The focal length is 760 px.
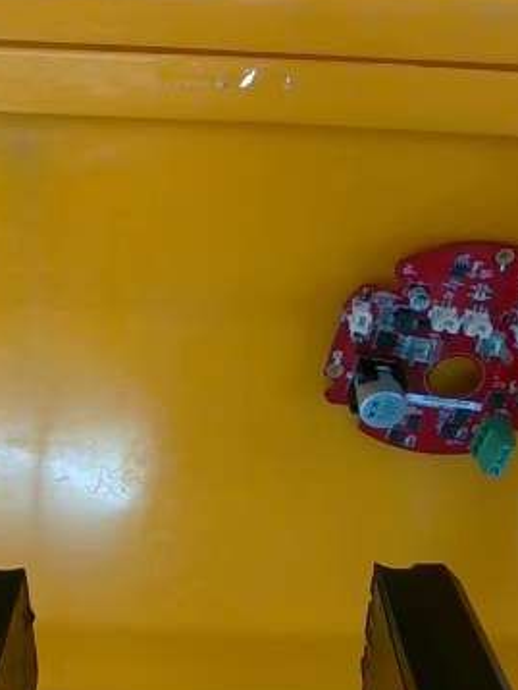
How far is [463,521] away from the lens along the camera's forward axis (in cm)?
31.6

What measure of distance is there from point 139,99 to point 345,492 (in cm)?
18.7

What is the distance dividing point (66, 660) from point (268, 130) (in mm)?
242

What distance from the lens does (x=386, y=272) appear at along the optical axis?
0.262 metres

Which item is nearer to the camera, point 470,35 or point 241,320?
point 470,35

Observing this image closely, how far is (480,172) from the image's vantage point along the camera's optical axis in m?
0.248

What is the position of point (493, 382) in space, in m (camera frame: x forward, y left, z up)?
(0.278, -0.083, -0.012)

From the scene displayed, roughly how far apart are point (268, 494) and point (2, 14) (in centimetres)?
20.5

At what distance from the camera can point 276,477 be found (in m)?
0.300

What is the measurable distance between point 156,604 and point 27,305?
0.142 meters

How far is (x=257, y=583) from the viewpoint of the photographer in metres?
0.324

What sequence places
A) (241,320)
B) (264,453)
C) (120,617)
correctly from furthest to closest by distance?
(120,617) > (264,453) > (241,320)

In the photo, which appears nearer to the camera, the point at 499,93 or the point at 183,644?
the point at 499,93

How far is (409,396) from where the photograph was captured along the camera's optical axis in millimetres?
280

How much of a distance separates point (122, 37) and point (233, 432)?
16.4cm

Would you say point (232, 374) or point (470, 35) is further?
point (232, 374)

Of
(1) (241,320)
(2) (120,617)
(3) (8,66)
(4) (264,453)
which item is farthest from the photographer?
(2) (120,617)

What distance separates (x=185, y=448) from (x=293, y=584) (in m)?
0.079

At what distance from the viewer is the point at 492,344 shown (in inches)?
10.49

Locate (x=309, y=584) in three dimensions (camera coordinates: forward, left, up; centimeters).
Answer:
(32.6, -2.0, -9.6)

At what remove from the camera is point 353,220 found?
0.253 metres

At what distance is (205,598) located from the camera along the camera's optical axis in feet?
1.070

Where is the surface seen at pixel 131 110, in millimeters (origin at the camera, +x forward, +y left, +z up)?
(170, 30, 54)
